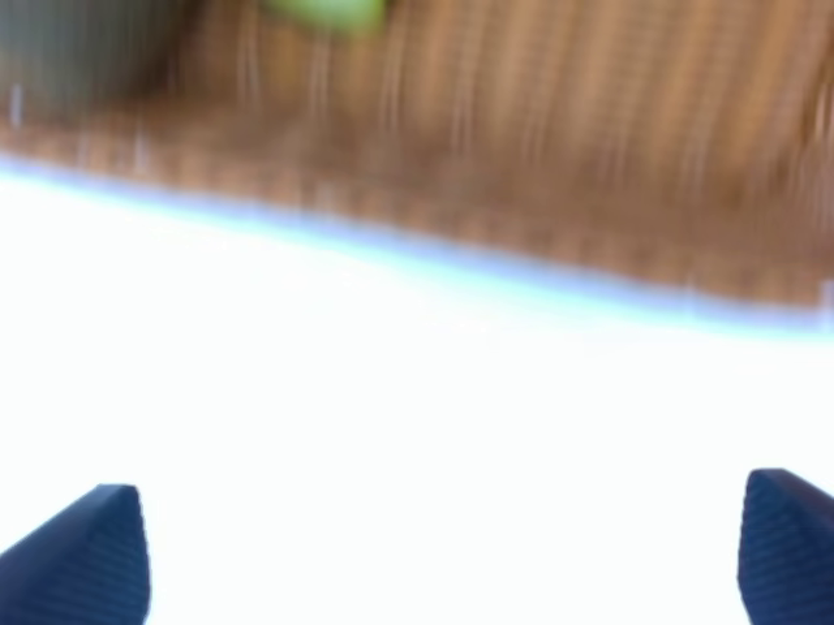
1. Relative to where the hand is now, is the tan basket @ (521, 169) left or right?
right
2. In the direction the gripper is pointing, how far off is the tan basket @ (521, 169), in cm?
~15.4 cm
